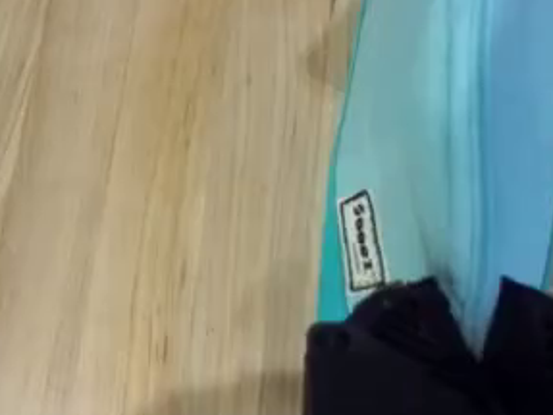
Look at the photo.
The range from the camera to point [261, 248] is 0.29m.
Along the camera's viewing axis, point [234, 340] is 0.28m out.
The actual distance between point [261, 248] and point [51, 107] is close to 0.12m.
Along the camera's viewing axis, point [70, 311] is 0.29m out.
